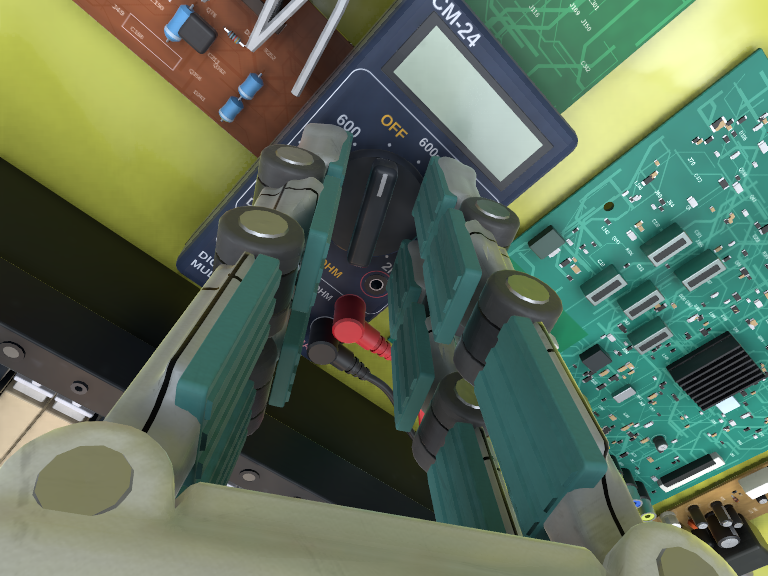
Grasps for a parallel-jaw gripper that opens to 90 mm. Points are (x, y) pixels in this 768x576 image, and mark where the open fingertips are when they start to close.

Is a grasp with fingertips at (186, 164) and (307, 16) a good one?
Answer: Yes

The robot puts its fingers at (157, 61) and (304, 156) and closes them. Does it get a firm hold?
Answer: Yes

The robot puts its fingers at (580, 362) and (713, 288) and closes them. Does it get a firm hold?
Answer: Yes

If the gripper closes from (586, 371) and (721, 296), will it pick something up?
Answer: Yes

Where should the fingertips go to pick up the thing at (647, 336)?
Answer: [[606, 356], [690, 305]]

